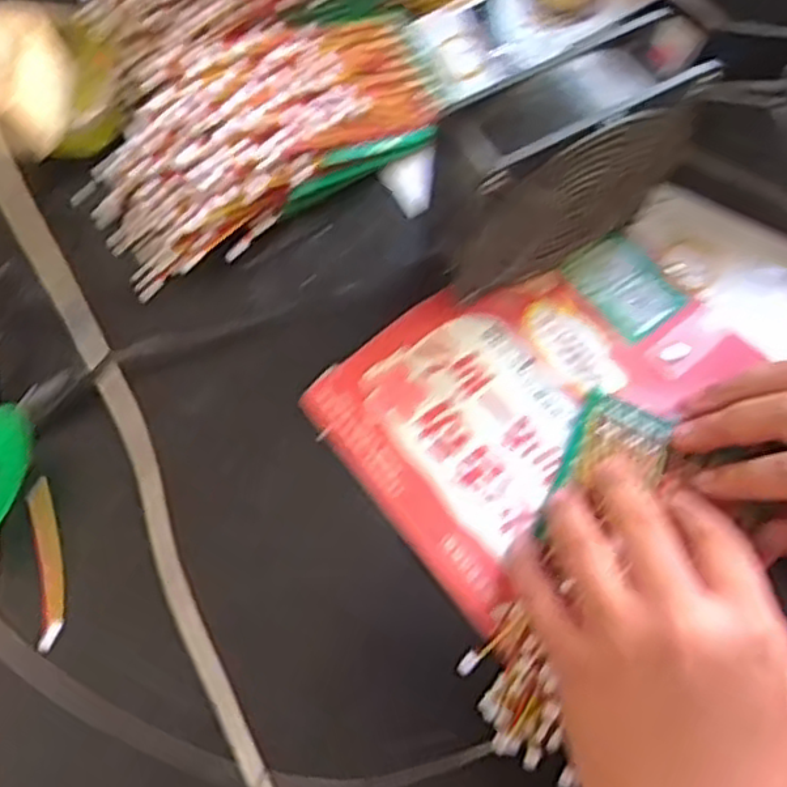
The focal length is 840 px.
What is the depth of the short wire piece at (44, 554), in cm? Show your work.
Endpoints: (38, 476), (52, 648)
Real span ≈ 8.4 cm
Span in pixels = sqrt((52 - 38)^2 + (648 - 476)^2) = 173 px
Distance = focal length * real span / span in pixels = 840 * 8.4 / 173 = 40.8 cm
